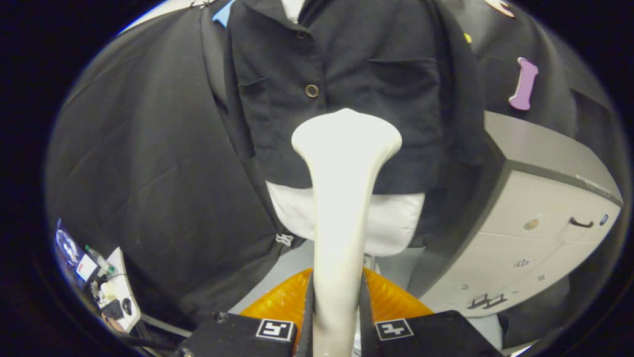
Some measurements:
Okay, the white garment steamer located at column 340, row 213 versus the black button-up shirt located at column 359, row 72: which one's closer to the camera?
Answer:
The white garment steamer.
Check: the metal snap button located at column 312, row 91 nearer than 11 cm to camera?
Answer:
No.
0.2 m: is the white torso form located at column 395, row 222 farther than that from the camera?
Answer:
Yes.
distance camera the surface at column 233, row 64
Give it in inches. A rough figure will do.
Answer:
Around 13 in.
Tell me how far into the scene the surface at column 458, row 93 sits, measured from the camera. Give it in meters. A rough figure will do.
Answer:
Around 0.22 m.
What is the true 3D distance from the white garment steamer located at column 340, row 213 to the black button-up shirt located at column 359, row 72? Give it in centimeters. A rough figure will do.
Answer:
Around 23 cm.
